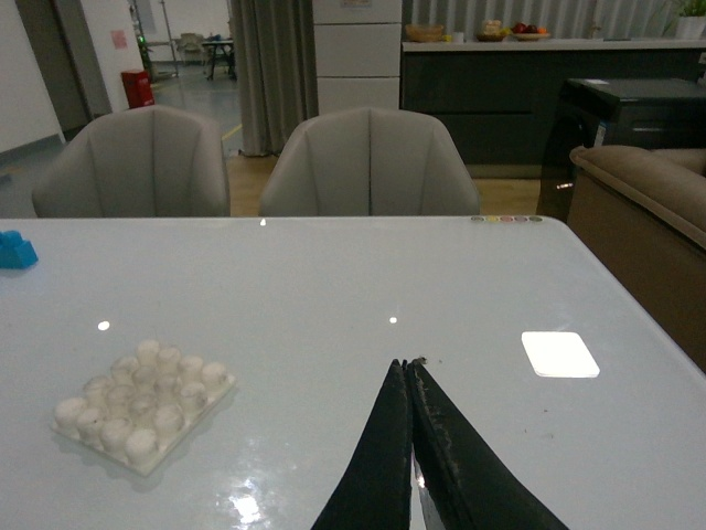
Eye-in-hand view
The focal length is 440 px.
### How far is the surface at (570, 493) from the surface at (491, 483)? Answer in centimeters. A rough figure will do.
~39 cm

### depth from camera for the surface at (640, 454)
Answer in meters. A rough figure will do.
It's about 0.41 m away.

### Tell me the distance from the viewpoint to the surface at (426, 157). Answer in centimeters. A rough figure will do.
99 cm or so.

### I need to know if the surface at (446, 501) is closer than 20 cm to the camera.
yep

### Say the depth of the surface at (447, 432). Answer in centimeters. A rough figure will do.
It's 7 cm away.

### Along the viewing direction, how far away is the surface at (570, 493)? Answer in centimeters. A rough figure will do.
Estimated at 38 cm.

